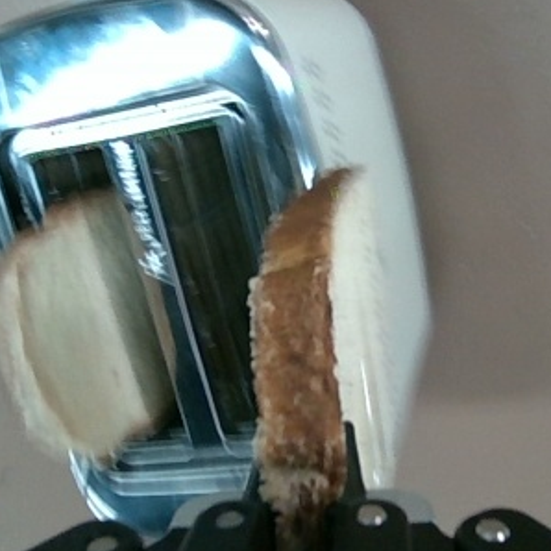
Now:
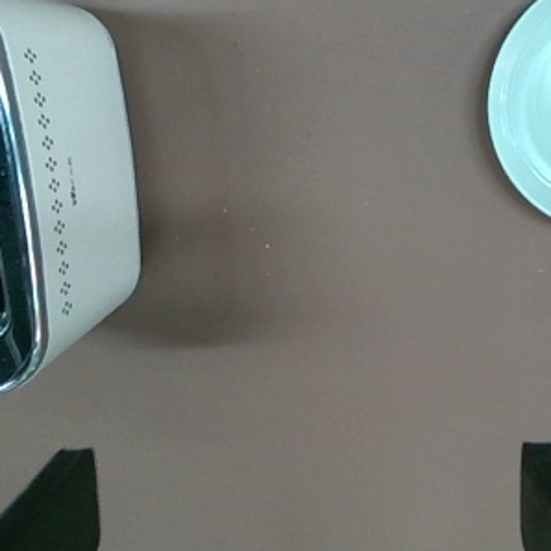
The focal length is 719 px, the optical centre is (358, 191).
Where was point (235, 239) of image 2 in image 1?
[544, 262]
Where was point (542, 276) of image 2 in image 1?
out of view
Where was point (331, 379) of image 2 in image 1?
out of view
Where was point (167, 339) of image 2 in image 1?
[461, 392]
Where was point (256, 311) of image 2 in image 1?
out of view
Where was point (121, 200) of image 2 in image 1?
[406, 235]
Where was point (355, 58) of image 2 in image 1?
out of view
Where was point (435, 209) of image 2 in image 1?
out of view
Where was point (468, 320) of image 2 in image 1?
out of view
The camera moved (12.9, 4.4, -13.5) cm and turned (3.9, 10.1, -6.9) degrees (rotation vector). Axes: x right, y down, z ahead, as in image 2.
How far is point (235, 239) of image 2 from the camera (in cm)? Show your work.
In image 1: (544, 262)
Lens distortion: small
Corrected for the turn = (544, 262) rotated by (-3.9, -10.1, 6.9) degrees = (402, 323)
Parallax in x = 402 − 235 = 167 px
Pixels from centre = 402 − 358 = 44 px
Depth = (focal length × move right − pixels from centre × move ahead) ÷ parallax = (719 × 12.9 − 44 × (-13.5)) ÷ 167 = (9275.1 − (-594)) ÷ 167 = 9869.1 ÷ 167 = 59.1 cm
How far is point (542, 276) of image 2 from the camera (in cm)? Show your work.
In image 1: out of view, so can't triangulate
Depth ≈ 58.2 cm
